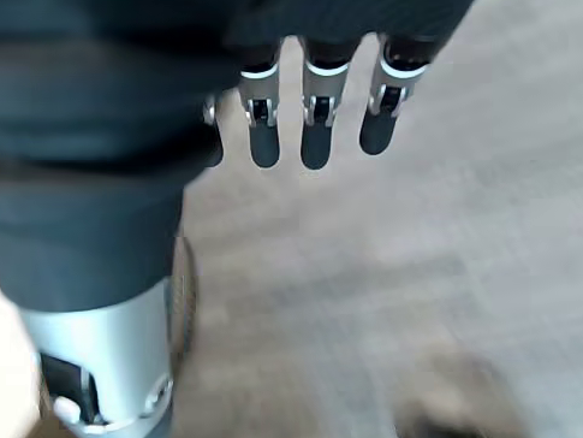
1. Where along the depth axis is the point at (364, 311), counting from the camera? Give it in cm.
The camera is 62.1 cm from the point at (364, 311).
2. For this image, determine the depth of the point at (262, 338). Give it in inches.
It's 25.1 in away.
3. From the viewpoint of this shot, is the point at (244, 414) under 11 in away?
no
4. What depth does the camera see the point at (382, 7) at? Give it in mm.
Close to 71 mm.
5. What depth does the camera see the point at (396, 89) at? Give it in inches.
Roughly 5.8 in from the viewpoint.
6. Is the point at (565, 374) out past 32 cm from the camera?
yes
